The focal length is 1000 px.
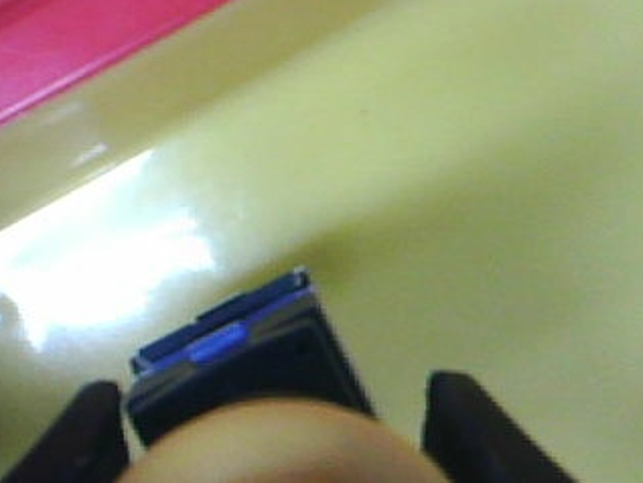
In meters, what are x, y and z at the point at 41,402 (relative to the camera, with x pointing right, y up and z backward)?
(-0.053, -0.031, -0.190)

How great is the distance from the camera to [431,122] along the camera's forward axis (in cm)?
19.2

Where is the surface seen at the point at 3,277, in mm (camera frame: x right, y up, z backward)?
(-61, -7, -188)

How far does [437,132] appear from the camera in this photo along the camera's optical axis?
0.192m

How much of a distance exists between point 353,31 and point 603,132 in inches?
2.02

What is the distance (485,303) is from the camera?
19.4 cm

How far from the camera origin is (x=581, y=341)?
19.5 centimetres

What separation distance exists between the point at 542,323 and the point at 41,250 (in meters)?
0.096

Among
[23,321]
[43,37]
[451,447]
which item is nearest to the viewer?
[451,447]

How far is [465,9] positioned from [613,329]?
0.221 feet

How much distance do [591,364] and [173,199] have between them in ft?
0.281

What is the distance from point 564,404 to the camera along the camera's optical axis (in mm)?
195

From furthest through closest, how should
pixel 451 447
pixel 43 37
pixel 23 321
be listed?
pixel 23 321 → pixel 43 37 → pixel 451 447

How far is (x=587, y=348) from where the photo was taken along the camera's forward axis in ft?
0.640

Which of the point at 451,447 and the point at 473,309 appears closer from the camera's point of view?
the point at 451,447

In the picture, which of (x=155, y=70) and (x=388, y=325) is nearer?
(x=155, y=70)

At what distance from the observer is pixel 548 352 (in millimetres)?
195

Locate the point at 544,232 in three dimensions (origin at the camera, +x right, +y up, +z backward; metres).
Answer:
(0.042, 0.002, -0.194)

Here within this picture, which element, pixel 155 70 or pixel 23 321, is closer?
pixel 155 70

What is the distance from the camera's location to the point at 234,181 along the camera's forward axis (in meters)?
0.192

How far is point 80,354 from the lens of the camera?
0.623 ft

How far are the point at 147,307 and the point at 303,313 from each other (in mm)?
76

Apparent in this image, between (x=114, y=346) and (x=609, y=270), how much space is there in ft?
0.313
